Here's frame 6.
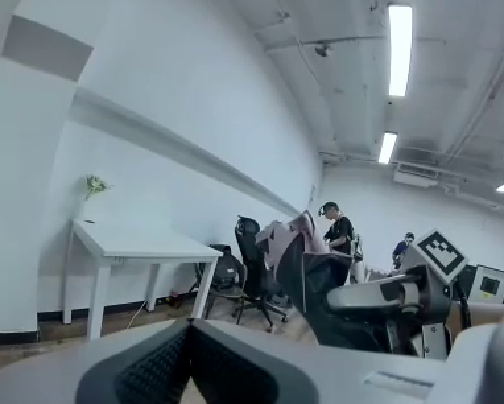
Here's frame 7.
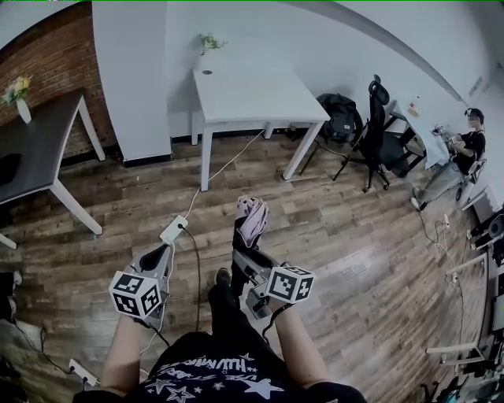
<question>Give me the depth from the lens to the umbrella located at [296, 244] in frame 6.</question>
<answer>0.3 m</answer>
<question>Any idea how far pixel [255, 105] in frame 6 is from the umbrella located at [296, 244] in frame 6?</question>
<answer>2.2 m</answer>
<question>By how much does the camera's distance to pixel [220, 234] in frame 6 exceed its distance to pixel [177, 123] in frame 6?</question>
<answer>0.9 m</answer>
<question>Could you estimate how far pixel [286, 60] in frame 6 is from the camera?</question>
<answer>2.5 m</answer>
